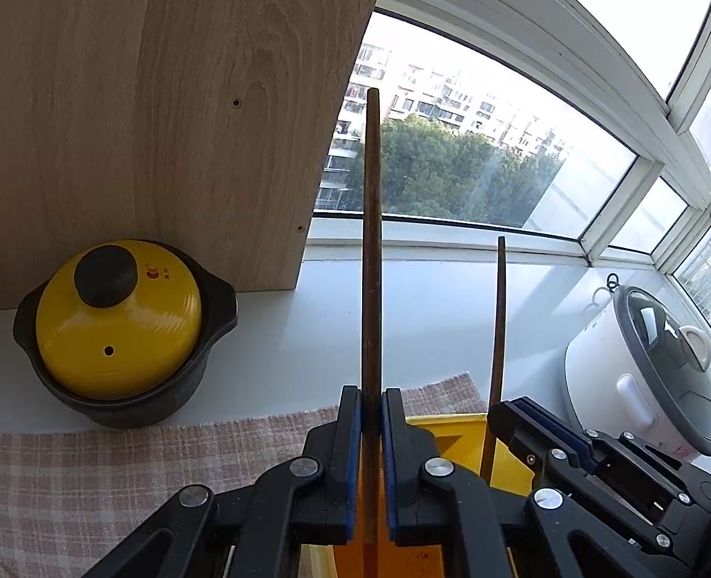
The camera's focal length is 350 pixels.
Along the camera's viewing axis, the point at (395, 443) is 8.9 centimetres out.
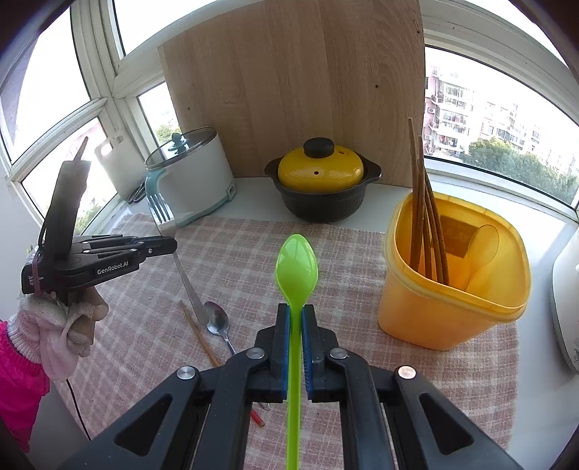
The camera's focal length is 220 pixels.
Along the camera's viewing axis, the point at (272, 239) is 37.2 centimetres out.
